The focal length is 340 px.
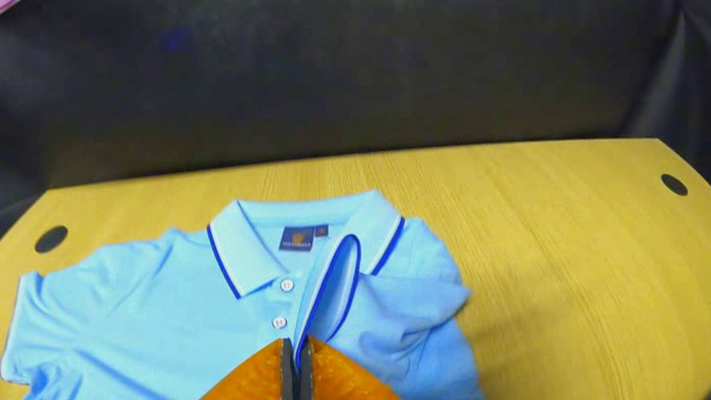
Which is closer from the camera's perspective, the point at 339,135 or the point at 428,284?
the point at 428,284

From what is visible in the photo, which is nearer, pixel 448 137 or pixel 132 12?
pixel 132 12

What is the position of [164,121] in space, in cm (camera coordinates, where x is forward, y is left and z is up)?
(31.2, 21.0, 10.2)

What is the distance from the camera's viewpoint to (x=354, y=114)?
1.138ft

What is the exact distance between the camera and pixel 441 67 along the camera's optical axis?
0.318m

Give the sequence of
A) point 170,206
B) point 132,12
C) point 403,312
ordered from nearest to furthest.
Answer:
point 403,312
point 132,12
point 170,206

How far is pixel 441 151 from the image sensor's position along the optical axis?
38.6 cm

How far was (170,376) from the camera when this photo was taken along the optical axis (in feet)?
0.513

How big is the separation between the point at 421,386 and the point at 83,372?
0.745ft

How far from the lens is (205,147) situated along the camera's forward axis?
1.138 ft

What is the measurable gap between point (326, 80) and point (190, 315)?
276 mm

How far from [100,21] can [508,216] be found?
45.9 centimetres

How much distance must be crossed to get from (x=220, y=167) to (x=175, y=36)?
18.9 centimetres

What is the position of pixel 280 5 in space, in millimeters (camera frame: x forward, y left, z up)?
(250, 60, 206)

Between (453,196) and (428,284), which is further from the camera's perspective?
(453,196)

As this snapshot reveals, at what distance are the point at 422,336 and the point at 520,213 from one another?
6.99 inches

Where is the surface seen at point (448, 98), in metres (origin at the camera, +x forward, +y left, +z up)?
(0.346, -0.109, 0.127)

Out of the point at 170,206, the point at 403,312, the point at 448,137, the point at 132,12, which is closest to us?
the point at 403,312

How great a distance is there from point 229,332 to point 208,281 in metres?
0.058

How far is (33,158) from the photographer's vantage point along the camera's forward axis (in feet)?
0.981

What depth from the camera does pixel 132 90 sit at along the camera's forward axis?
0.276 m

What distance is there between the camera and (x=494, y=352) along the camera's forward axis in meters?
0.176

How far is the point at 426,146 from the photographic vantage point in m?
0.390
